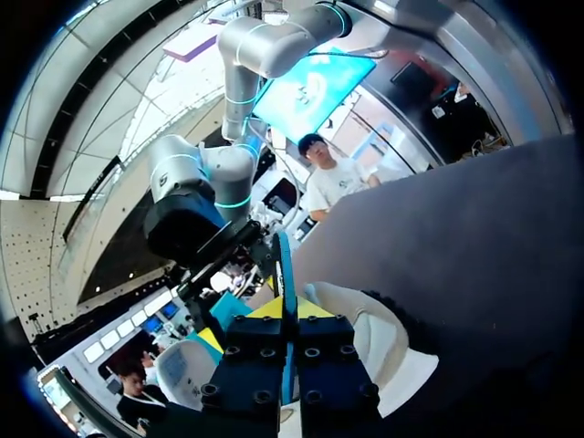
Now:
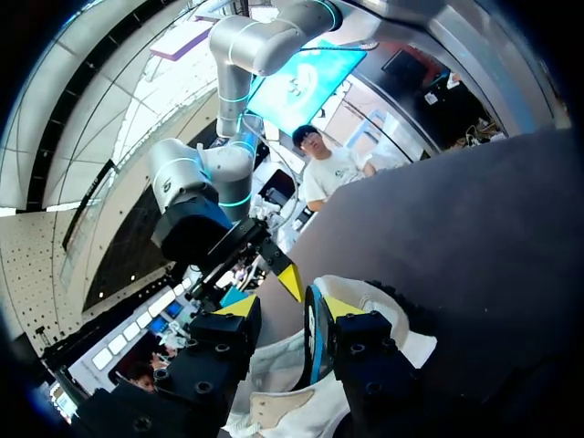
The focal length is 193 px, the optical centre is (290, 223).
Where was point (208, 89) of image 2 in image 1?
[218, 94]
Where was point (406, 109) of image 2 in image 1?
[413, 122]
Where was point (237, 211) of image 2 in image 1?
[235, 213]
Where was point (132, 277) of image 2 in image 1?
[131, 275]
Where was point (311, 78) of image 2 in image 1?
[320, 87]
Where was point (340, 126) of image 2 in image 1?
[347, 137]
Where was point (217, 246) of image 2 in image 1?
[207, 245]
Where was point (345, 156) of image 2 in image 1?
[350, 167]
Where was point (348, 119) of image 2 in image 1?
[355, 130]
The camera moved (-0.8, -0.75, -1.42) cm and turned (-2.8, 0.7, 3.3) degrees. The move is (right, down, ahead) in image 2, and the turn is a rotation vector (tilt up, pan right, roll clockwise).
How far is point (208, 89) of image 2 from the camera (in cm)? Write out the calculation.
In image 1: (218, 94)
Lens distortion: too large to triangulate
Estimated depth ≈ 452.5 cm
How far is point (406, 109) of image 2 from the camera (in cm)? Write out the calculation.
In image 1: (413, 122)
Lens distortion: too large to triangulate
Estimated depth ≈ 127.6 cm
